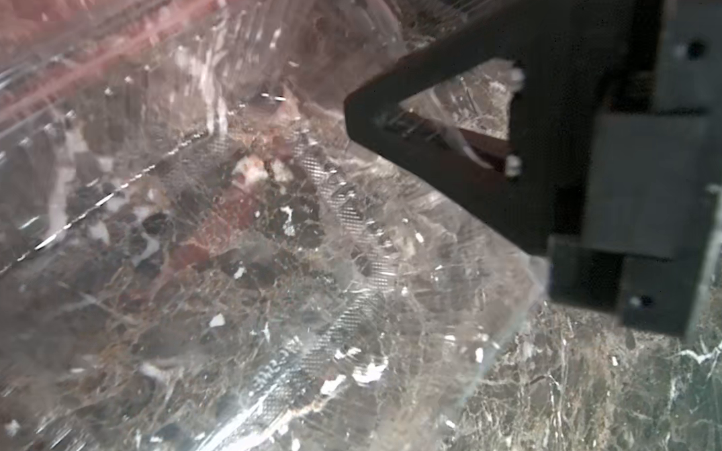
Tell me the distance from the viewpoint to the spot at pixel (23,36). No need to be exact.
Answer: 14 cm.
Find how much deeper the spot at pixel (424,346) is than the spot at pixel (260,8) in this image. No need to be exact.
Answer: 3 cm.
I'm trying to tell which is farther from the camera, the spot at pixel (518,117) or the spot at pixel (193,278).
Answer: The spot at pixel (193,278).
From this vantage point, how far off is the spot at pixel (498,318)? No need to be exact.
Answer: 28 cm.
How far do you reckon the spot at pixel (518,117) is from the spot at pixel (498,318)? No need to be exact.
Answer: 18 cm.
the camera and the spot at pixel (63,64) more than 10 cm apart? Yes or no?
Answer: Yes.
